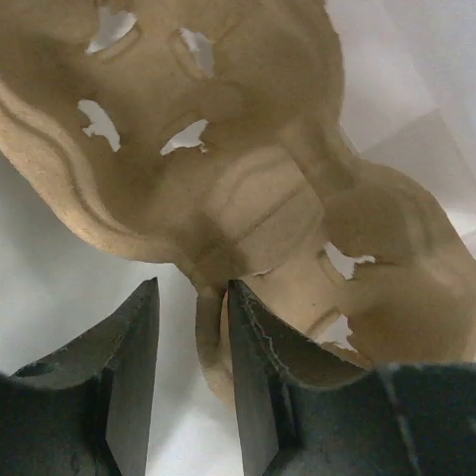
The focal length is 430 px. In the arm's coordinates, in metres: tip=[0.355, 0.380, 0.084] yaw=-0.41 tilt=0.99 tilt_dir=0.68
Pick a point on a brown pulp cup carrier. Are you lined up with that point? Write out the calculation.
Brown pulp cup carrier: at (229, 207)
Where the gripper would land if lowered straight down: (112, 269)
Gap right in the picture ≈ 0.016 m
Gap up in the picture ≈ 0.028 m
Picture right, in the arm's axes = (cos(yaw), sin(yaw)) = (cos(-0.41), sin(-0.41)) = (0.917, -0.399)
Picture up, in the arm's axes = (-sin(yaw), cos(yaw)) = (0.399, 0.917)
Move = gap right × picture right + gap up × picture up = 0.016 × (0.917, -0.399) + 0.028 × (0.399, 0.917) = (0.026, 0.019) m
Goal = tip + move = (0.355, 0.380) + (0.026, 0.019) = (0.381, 0.399) m
Length of the move = √(0.026² + 0.019²) = 0.032 m
Lined up (within 0.02 m)? 0.032 ≥ 0.02, so no
